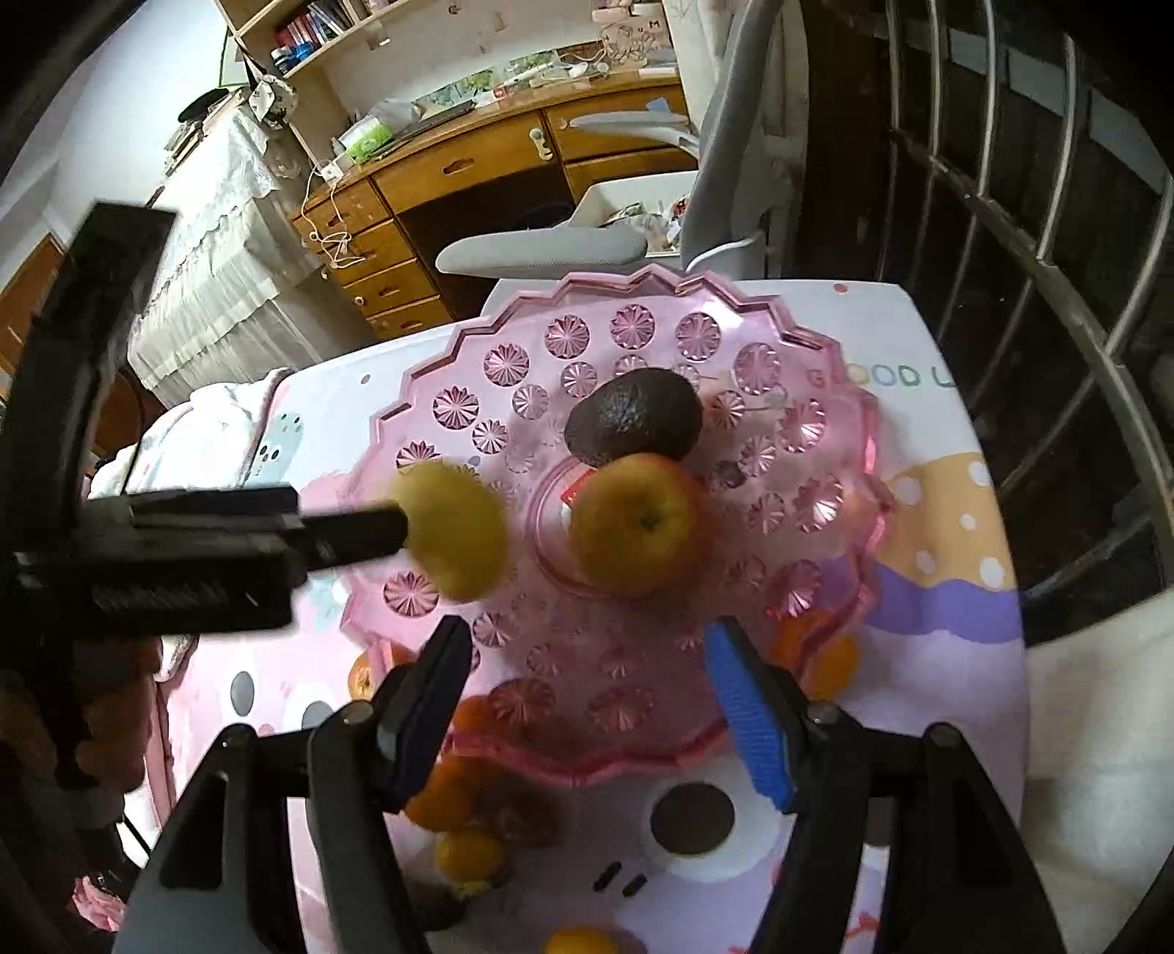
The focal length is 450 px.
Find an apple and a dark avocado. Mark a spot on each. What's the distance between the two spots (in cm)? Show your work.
Apple: at (637, 534), depth ≈ 18.7 cm
Dark avocado: at (646, 412), depth ≈ 21.3 cm
Gap in the image plane ≈ 5.8 cm
Depth gap = 21.3 - 18.7 = 2.6 cm
Total distance = √(gap in the image plane² + depth gap²) = √(5.8² + 2.6²) = 6.4 cm
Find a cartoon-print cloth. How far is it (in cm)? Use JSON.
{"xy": [939, 650], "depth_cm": 16.9}
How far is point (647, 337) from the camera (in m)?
0.261
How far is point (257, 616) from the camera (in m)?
0.076
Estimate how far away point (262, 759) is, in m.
0.060
